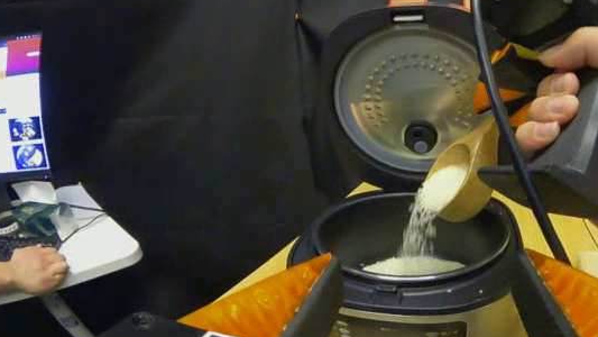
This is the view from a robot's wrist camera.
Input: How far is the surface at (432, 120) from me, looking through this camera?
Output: 14.1 in
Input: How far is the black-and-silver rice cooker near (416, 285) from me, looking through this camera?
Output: 9.3 in
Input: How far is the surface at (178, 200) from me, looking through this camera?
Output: 36.5 in
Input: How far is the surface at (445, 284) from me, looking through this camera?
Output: 9.2 in
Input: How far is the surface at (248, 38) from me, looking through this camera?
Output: 34.8 in
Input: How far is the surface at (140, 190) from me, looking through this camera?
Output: 34.5 in
